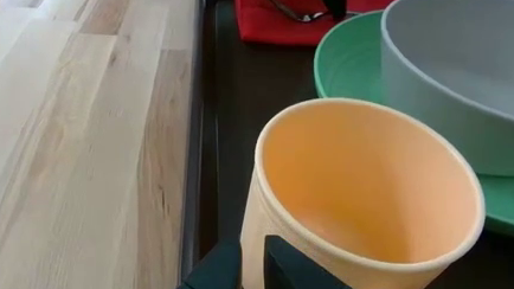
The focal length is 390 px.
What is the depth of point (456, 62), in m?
0.324
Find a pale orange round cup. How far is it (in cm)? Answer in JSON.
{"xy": [365, 192], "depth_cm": 19.2}
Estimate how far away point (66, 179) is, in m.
0.253
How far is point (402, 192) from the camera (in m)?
0.178
